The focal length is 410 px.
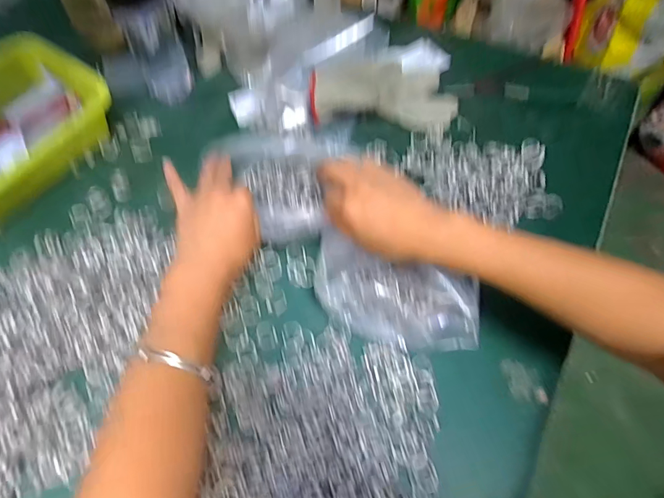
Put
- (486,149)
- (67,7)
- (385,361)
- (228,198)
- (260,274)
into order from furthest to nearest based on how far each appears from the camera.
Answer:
1. (67,7)
2. (486,149)
3. (260,274)
4. (385,361)
5. (228,198)

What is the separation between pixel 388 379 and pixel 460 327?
3.31 inches

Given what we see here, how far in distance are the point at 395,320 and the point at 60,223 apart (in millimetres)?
426

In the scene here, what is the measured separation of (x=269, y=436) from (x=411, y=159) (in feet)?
1.180

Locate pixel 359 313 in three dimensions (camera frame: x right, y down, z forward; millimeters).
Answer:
(27, 66, 426)

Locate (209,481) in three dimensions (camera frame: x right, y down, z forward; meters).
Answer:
(-0.106, 0.200, 0.351)

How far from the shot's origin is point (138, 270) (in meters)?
0.421

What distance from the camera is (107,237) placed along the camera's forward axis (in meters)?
0.440

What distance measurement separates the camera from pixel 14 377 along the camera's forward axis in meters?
0.360

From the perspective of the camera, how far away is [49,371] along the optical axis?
377 millimetres

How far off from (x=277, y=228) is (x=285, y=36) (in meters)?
0.315

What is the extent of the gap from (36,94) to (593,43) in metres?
1.392

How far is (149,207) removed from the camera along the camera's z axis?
487mm

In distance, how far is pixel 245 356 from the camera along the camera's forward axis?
411mm

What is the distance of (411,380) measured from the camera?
1.321ft

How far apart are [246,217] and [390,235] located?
12.5cm

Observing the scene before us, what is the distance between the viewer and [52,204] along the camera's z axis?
503 mm

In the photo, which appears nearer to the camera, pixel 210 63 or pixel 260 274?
pixel 260 274

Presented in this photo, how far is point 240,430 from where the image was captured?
1.243 ft

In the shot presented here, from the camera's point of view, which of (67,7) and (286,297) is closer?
(286,297)

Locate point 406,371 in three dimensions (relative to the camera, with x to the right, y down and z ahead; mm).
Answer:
(70, 118, 405)

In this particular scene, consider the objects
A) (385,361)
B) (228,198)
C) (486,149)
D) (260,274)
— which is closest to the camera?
(228,198)

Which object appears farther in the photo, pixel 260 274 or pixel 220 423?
pixel 260 274
